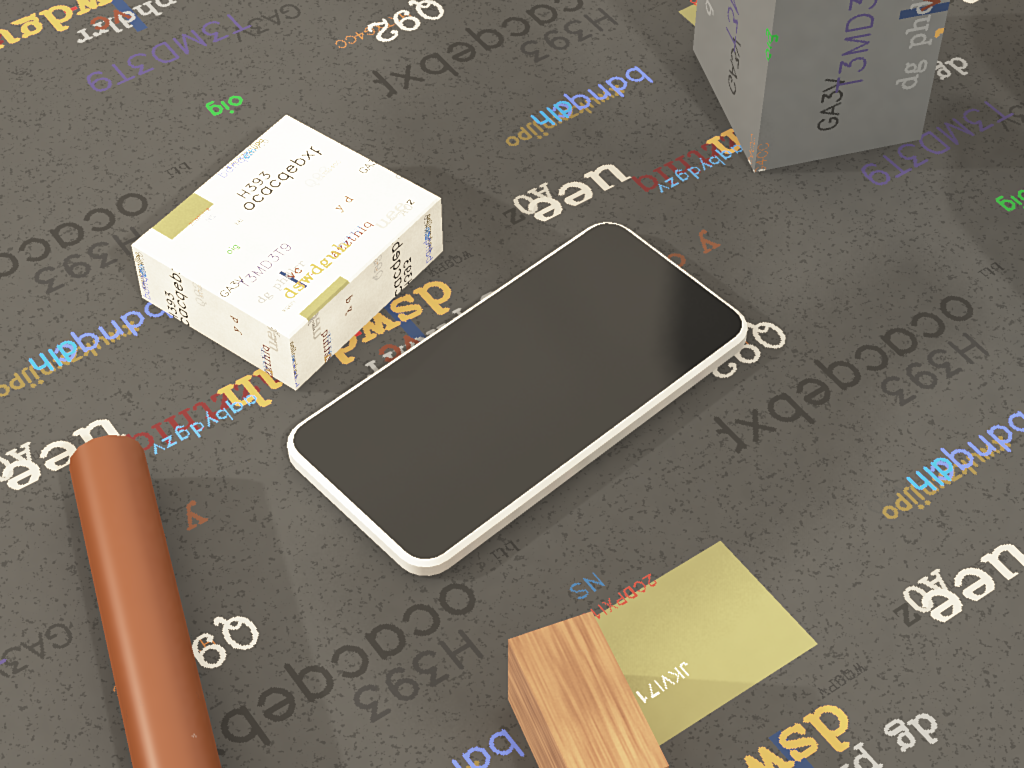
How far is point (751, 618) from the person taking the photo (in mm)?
656

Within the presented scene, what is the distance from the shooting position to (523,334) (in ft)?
2.369

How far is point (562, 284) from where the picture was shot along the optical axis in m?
0.737

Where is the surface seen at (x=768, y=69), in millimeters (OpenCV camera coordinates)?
(93, -114, 745)

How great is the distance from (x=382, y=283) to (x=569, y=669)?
7.30 inches

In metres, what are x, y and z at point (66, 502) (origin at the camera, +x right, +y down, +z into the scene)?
(-0.149, 0.040, 0.685)

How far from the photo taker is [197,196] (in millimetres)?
736

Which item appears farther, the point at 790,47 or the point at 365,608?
the point at 790,47

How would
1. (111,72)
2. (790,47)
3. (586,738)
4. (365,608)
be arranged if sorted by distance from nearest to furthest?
(586,738), (365,608), (790,47), (111,72)

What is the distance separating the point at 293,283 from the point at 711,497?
0.161 meters

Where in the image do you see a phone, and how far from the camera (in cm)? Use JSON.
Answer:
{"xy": [514, 396], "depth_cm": 70.4}

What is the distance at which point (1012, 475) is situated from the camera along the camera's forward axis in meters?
0.693

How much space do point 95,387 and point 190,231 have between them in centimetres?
6.4

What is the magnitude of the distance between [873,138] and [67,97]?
316mm

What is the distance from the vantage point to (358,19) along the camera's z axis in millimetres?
843

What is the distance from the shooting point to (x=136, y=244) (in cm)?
72.1

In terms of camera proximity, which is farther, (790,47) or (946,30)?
(946,30)

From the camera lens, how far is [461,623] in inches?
25.78
